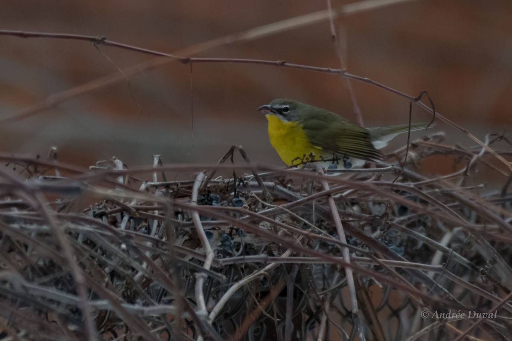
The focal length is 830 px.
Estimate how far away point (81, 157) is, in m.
0.921
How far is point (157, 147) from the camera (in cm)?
92.0
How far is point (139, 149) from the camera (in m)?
0.922
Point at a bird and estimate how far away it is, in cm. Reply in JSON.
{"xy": [325, 135], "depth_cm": 78.3}
